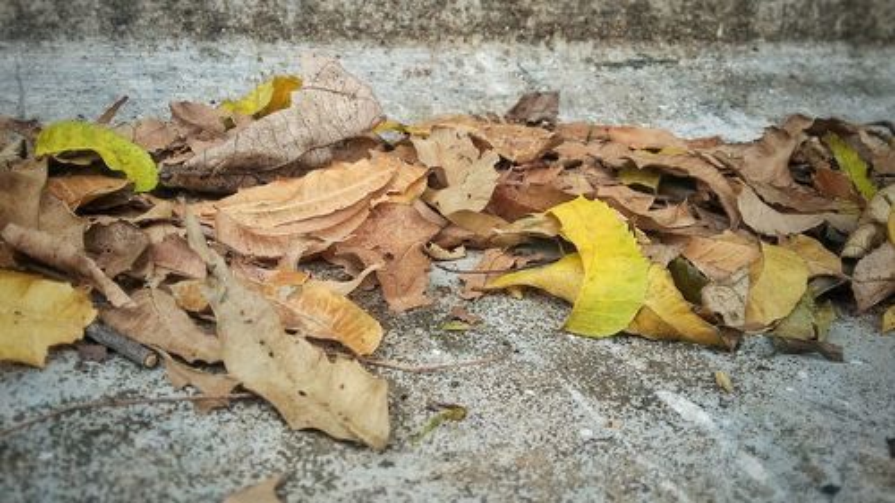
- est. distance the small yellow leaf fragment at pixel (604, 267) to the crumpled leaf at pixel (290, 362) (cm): 15.5
